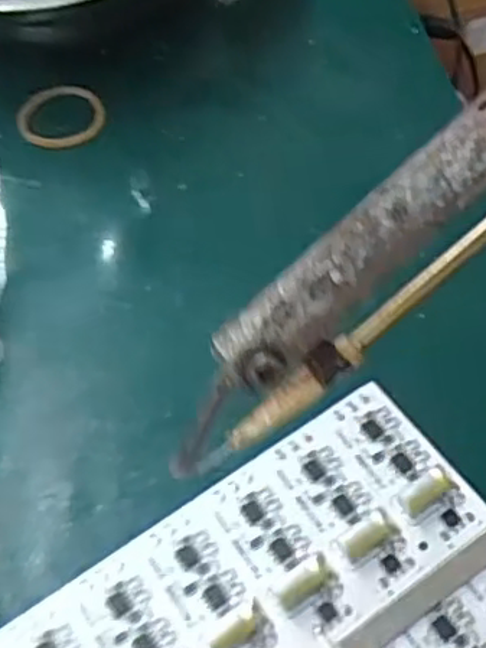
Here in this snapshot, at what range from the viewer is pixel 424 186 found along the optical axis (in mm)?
143

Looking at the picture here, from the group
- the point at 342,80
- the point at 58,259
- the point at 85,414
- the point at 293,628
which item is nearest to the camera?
the point at 293,628

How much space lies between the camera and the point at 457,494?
0.19 meters

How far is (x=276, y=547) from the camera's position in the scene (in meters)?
0.19

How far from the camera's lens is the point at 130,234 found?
0.26m

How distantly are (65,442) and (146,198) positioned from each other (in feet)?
0.29

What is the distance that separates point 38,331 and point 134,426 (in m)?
0.04

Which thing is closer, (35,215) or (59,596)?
(59,596)

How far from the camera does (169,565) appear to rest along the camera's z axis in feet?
0.63

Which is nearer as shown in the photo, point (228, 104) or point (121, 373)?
point (121, 373)

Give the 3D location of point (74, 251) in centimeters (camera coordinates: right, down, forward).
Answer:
(-5.1, -2.2, 25.8)

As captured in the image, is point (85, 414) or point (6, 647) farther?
point (85, 414)

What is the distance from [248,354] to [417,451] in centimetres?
7.3

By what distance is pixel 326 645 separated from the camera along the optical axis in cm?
17.6

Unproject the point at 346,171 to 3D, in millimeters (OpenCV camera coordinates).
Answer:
(33, -48, 265)

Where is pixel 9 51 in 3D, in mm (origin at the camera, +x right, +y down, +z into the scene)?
(-83, -97, 309)

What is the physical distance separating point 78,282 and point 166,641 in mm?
111

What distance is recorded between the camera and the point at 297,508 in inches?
7.72

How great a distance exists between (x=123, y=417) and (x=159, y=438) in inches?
0.49

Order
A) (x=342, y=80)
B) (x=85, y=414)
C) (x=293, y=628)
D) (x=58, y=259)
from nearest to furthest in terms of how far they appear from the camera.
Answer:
(x=293, y=628) → (x=85, y=414) → (x=58, y=259) → (x=342, y=80)

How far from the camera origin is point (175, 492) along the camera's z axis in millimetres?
203

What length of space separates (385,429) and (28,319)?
0.11 meters

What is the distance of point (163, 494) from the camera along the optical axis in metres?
0.20
